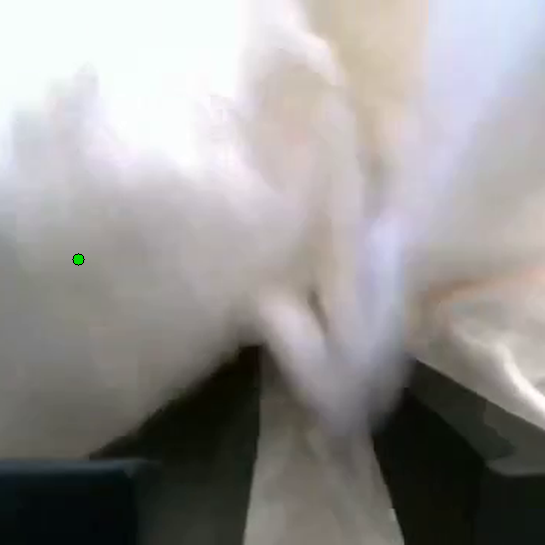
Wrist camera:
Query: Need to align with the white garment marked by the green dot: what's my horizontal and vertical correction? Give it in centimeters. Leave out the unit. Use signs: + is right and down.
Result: (-4.7, -2.5)
